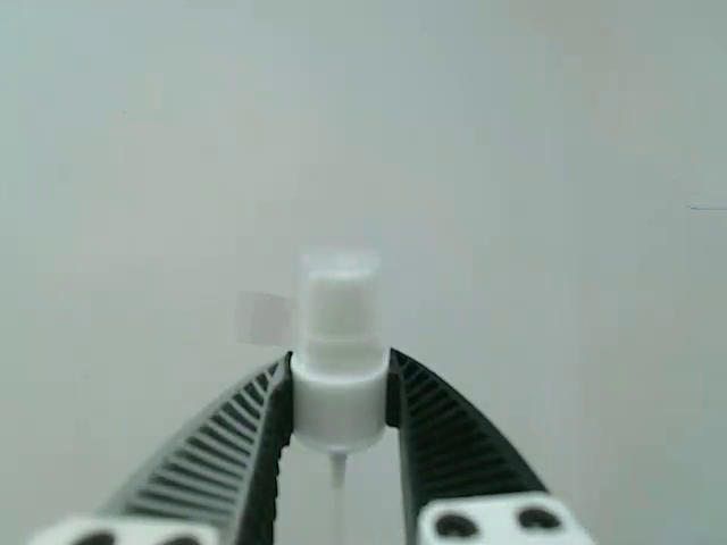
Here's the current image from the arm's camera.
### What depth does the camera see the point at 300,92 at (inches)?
It's about 18.5 inches away.

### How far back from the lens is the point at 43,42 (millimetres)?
Roughly 457 millimetres from the viewpoint.

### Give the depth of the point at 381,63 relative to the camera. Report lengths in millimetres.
474 millimetres, roughly.

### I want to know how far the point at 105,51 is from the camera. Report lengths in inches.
Its depth is about 18.0 inches.

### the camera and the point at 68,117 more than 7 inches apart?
yes

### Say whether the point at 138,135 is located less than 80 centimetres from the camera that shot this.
yes

